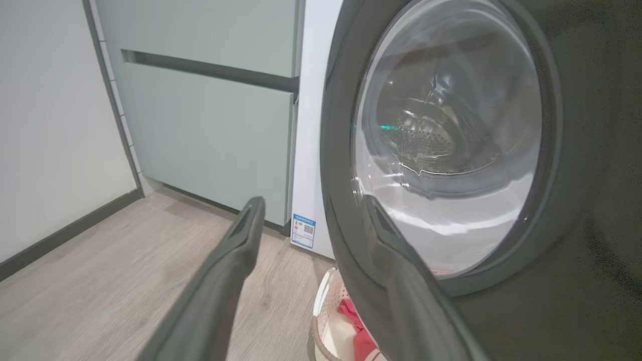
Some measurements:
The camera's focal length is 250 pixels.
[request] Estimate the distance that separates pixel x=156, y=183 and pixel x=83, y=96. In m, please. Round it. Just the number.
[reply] 0.40
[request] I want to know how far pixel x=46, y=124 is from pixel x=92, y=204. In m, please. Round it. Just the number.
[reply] 0.28
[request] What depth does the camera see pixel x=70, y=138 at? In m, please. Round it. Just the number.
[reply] 0.66
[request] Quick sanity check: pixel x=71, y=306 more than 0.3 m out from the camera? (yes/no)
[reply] Yes.
